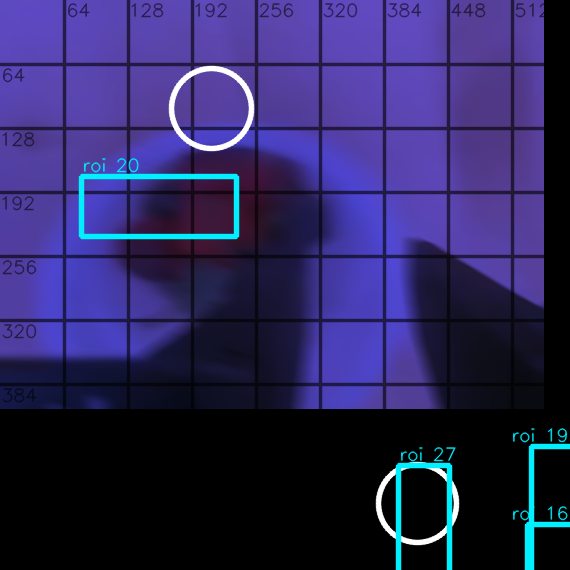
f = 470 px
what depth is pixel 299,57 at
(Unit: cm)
20.4
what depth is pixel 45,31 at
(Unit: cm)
19.2
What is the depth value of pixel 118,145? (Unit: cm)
20.7
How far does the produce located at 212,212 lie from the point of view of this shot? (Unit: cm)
19.5
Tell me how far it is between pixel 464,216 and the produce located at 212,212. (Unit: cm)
12.7
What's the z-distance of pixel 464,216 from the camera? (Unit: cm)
23.2
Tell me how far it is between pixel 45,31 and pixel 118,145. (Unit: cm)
5.1
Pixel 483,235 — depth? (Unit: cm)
23.6
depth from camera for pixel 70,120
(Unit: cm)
20.2
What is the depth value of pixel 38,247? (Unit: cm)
21.5
